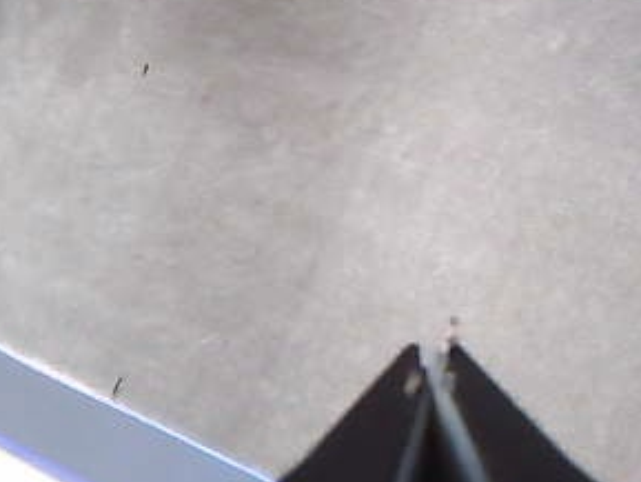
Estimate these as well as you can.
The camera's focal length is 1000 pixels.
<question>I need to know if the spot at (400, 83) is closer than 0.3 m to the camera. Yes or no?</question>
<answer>no</answer>
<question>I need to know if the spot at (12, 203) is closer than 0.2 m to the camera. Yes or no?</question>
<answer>no</answer>
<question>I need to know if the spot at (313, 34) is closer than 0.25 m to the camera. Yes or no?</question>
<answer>no</answer>
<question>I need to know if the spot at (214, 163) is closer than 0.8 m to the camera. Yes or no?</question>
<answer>yes</answer>
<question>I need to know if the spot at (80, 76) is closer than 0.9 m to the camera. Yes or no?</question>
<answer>yes</answer>
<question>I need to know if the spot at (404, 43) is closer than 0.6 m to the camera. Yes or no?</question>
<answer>yes</answer>
